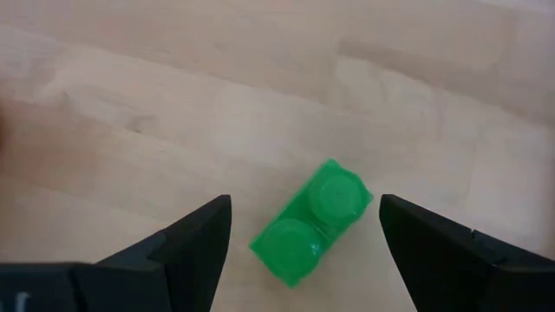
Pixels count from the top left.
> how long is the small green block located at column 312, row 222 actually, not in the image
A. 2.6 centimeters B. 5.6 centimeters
B
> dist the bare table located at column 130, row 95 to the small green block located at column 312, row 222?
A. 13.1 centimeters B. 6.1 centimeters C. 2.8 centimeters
A
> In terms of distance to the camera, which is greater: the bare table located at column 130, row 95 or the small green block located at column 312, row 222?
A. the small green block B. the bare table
B
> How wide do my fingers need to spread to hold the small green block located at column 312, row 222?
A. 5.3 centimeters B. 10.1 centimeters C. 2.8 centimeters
C
